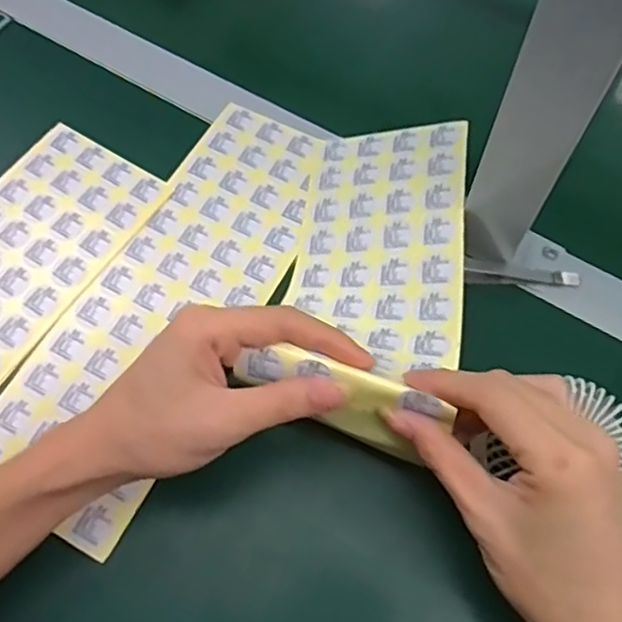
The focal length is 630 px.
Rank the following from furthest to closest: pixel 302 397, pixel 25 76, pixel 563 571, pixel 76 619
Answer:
pixel 25 76
pixel 76 619
pixel 302 397
pixel 563 571

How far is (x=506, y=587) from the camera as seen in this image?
276mm

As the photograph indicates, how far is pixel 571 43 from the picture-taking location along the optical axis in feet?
0.829

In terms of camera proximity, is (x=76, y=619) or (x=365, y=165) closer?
(x=76, y=619)

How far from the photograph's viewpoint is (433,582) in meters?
0.353

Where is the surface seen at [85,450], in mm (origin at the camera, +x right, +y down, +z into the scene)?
(-106, 65, 308)

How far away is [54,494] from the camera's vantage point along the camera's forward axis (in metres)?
0.309

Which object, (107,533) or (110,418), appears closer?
(110,418)

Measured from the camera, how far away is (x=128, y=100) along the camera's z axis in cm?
56.0

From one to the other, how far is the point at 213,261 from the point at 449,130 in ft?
0.595

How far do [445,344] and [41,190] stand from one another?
0.298m

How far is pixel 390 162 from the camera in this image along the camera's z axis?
426 millimetres

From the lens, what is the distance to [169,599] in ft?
1.206

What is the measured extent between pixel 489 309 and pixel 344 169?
0.453ft

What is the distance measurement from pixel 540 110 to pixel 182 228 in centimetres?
24.6

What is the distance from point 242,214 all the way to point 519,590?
0.919 ft

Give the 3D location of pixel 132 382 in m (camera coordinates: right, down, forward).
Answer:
(-0.086, 0.034, 0.309)

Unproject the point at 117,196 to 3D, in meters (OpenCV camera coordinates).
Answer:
(-0.135, -0.081, 0.442)

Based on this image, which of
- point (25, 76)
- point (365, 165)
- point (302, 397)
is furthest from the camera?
point (25, 76)

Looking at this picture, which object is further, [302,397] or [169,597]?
[169,597]

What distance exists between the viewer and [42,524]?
318mm

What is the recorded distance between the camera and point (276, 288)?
1.362ft

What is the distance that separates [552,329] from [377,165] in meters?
0.158
